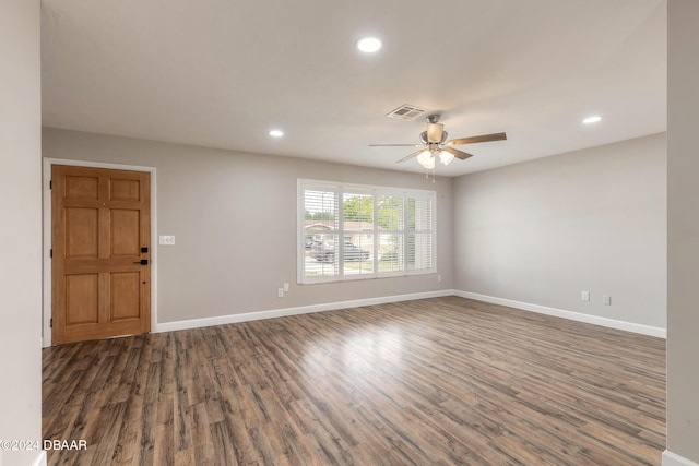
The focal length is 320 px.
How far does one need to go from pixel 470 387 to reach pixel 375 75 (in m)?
2.70

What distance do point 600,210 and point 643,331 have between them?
1.68 metres

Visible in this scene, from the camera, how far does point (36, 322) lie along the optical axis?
1.67 meters

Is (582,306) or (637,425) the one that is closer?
(637,425)

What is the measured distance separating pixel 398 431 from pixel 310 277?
343 centimetres

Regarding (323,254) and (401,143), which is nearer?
(401,143)

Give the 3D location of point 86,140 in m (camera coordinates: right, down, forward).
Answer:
(-3.23, -1.14, 3.93)

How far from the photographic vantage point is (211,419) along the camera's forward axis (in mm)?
2242

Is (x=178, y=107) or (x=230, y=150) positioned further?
(x=230, y=150)

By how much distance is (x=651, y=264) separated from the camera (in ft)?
13.5

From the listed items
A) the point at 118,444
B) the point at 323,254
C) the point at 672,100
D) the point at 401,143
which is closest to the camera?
the point at 672,100

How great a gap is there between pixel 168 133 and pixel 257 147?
1.13 metres

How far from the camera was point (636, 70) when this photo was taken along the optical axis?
2.48 metres

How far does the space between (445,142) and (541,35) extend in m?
1.45

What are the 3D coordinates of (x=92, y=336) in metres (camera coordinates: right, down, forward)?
(-3.18, 1.28, 3.95)

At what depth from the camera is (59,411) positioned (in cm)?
232

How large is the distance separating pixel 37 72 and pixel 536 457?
11.3 ft

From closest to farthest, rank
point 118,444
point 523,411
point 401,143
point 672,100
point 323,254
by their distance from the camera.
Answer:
point 672,100 → point 118,444 → point 523,411 → point 401,143 → point 323,254

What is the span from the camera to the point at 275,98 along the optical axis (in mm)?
2982

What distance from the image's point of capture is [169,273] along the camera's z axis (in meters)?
4.36

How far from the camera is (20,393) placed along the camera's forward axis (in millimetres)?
1481

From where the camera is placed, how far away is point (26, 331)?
156 centimetres

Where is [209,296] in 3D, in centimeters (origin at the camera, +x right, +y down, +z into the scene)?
(-201, 91, 458)
